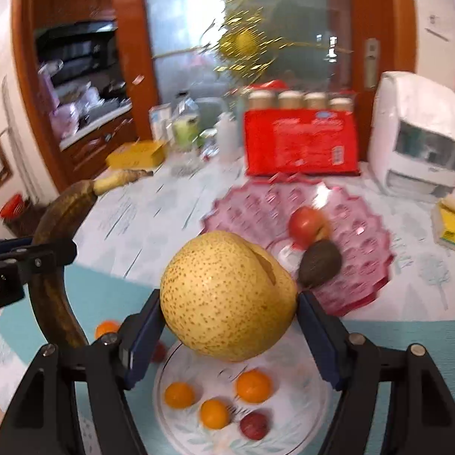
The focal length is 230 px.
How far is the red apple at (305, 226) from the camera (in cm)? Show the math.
Real size ≈ 6.1 cm
Opposite edges: (289, 234), (325, 217)
Apparent size = √((325 - 289)² + (234 - 217)²) = 40 px
Distance = focal length × real size / apparent size = 230 × 6.1 / 40 = 35.1 cm
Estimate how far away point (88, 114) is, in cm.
119.6
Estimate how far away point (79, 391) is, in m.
0.20
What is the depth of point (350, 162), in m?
0.48
